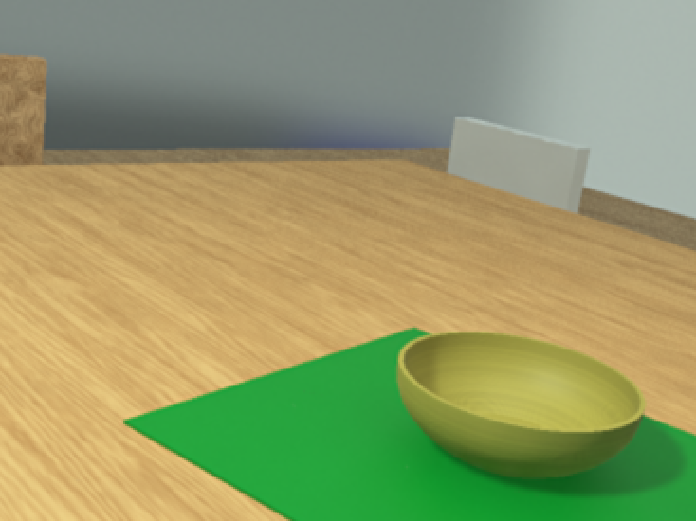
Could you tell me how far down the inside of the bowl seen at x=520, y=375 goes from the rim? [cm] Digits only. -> 5
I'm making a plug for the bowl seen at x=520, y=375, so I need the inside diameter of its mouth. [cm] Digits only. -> 15
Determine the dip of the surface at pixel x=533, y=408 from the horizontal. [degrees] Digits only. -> 36
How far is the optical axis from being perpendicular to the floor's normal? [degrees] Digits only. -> 16
